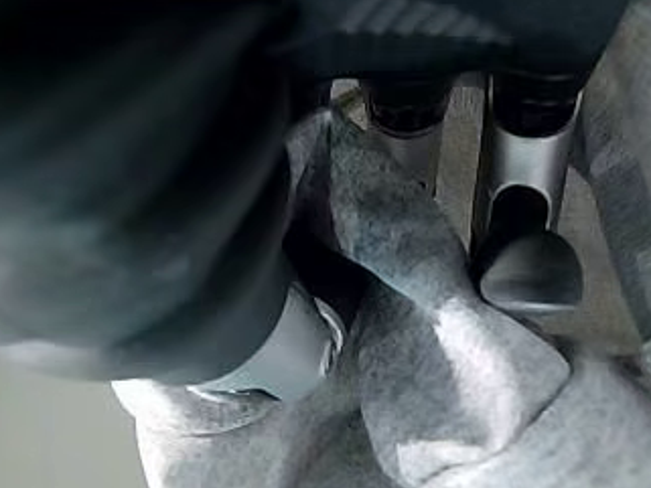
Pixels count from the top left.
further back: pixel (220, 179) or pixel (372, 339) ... Pixel (372, 339).
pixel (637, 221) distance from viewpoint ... 11.0 cm.
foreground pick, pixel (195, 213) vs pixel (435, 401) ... Pixel (195, 213).
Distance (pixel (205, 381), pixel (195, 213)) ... 3.2 cm.
